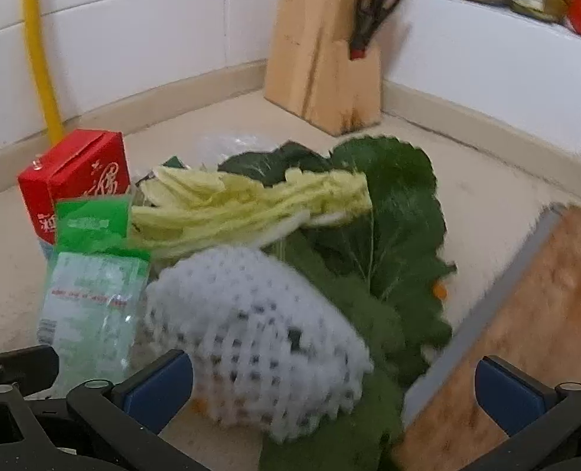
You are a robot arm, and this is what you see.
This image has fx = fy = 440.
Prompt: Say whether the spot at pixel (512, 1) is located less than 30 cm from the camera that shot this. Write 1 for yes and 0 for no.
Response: 0

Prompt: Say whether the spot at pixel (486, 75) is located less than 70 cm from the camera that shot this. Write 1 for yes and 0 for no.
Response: 1

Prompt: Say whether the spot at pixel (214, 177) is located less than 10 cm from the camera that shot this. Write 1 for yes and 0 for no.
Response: 0

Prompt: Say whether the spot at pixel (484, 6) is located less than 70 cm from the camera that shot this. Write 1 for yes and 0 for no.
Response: 1

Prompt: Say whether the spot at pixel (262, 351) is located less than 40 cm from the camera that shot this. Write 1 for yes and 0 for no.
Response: 1

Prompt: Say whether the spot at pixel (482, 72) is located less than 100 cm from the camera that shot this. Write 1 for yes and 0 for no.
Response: 1

